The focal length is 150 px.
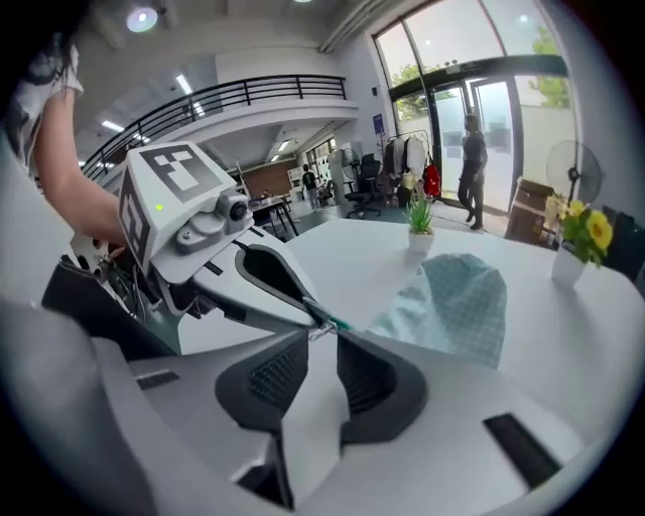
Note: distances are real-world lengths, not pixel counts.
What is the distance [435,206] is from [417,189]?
52.6cm

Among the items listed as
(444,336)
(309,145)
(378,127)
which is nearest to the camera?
(444,336)

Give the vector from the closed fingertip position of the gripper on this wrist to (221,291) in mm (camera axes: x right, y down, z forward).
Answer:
(-58, -29, -21)

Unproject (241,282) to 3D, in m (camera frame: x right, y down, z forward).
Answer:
(-0.058, 0.020, 0.099)

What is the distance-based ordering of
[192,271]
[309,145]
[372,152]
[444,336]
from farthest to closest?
[309,145] → [372,152] → [444,336] → [192,271]

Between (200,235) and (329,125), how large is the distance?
5.344 meters

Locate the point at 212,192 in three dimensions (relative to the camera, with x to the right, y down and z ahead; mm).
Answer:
(-85, -47, 97)

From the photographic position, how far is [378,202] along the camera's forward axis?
3333 mm

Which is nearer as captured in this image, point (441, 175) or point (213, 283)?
point (213, 283)

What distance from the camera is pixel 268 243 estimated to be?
146 mm

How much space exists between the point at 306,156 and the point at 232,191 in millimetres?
5782

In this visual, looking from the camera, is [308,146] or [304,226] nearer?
[304,226]

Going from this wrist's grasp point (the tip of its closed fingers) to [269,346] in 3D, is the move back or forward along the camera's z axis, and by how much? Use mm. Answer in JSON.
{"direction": "back", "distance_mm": 33}

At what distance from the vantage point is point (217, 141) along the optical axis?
2.644m

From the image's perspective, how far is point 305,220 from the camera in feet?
11.881

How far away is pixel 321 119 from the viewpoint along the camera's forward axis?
309.6cm

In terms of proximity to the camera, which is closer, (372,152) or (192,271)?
(192,271)

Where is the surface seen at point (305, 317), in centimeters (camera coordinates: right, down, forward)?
(-1.3, 5.0, 11.3)

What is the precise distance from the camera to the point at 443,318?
5.58 inches

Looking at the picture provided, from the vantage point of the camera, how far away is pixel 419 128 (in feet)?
7.389

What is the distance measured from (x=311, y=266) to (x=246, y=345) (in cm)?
26.8

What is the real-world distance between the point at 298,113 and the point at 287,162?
7.412 feet

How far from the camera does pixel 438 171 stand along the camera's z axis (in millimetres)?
2411

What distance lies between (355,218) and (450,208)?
1971mm

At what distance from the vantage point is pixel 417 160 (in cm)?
234.1

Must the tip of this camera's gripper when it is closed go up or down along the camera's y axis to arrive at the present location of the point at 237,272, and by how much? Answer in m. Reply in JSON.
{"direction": "up", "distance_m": 0.039}

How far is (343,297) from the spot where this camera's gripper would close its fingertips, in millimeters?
138
